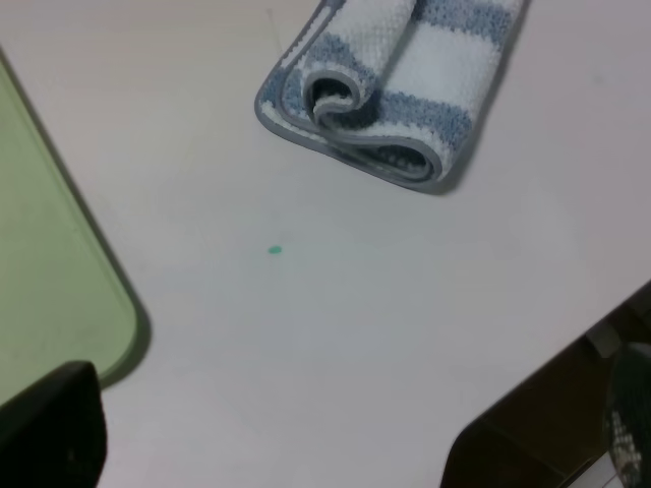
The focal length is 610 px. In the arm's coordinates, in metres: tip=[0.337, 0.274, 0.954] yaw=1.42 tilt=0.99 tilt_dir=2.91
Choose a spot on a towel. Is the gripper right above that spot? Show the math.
Towel: at (380, 85)
Going straight down, the gripper lands: below the image
Gap right in the image ≈ 0.060 m
Gap up in the image ≈ 0.311 m
Image right, in the arm's axes = (cos(yaw), sin(yaw)) = (cos(1.42), sin(1.42)) = (0.150, 0.989)
Image up, in the arm's axes = (-sin(yaw), cos(yaw)) = (-0.989, 0.150)
Move = gap right × image right + gap up × image up = 0.060 × (0.150, 0.989) + 0.311 × (-0.989, 0.150) = (-0.299, 0.106) m
Goal = tip + move = (0.337, 0.274) + (-0.299, 0.106) = (0.038, 0.380) m
Distance to move = √((-0.299)² + 0.106²) = 0.317 m
Lined up (within 0.02 m)? 0.317 ≥ 0.02, so no
